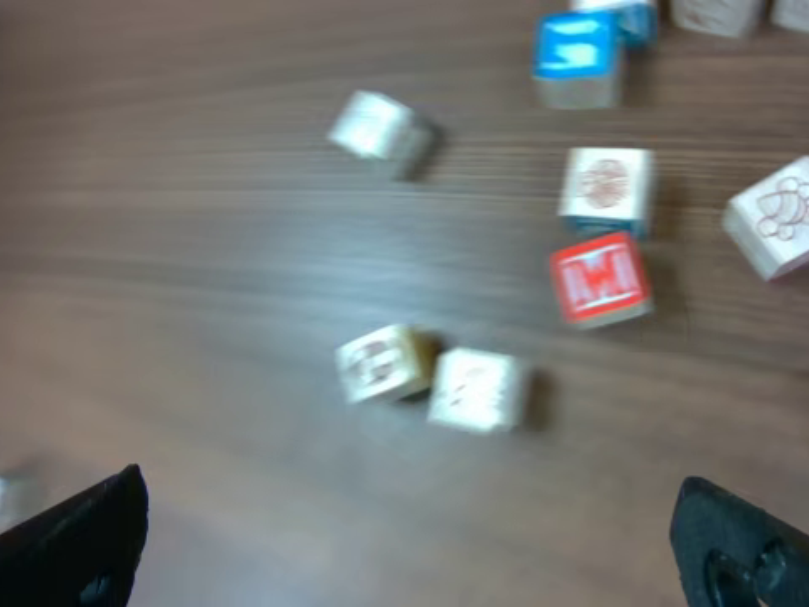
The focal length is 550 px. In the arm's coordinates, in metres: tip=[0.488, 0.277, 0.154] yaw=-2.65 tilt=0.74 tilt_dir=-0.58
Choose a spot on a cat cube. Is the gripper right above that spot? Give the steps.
Cat cube: at (794, 216)
Spot straight below the gripper: (561, 452)
Gap right in the picture ≈ 0.093 m
Gap up in the picture ≈ 0.086 m
Picture right, in the arm's axes = (cos(yaw), sin(yaw)) = (cos(-2.65), sin(-2.65)) = (-0.882, -0.472)
Picture up, in the arm's axes = (-sin(yaw), cos(yaw)) = (0.472, -0.882)
Move = gap right × picture right + gap up × picture up = 0.093 × (-0.882, -0.472) + 0.086 × (0.472, -0.882) = (-0.041, -0.120) m
Goal = tip + move = (0.488, 0.277) + (-0.041, -0.120) = (0.447, 0.157) m
Length of the move = √((-0.041)² + (-0.120)²) = 0.127 m
Lined up (within 0.02 m)? 0.127 ≥ 0.02, so no
